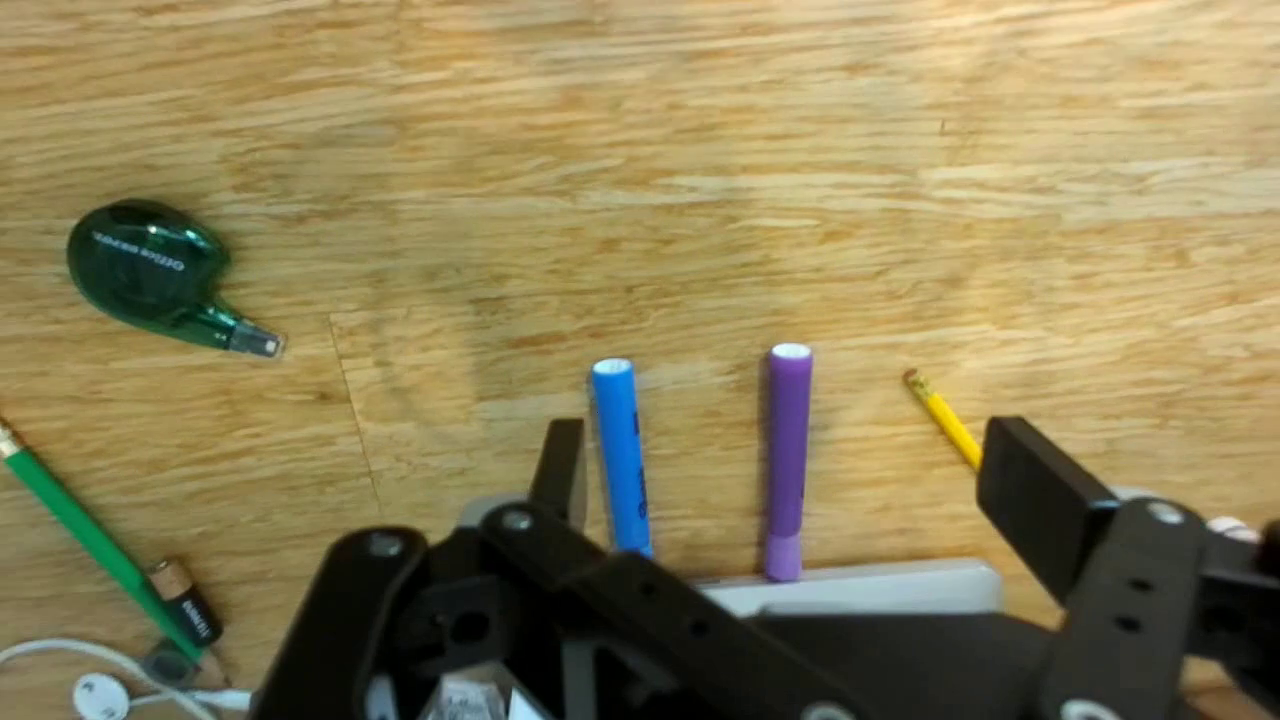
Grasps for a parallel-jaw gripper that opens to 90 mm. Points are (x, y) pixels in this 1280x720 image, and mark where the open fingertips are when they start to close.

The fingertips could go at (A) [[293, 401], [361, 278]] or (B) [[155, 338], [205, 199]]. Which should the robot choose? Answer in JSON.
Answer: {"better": "B", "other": "misses"}

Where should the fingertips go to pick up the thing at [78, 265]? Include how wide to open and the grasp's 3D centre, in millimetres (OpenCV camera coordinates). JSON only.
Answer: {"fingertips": [[172, 345], [219, 205]], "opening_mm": 69, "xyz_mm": [-187, -36, 305]}

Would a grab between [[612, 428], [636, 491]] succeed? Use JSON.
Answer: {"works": false, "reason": "too_narrow"}

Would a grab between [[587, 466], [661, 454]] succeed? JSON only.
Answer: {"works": true}

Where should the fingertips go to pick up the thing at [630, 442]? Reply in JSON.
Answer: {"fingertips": [[581, 452], [664, 445]]}

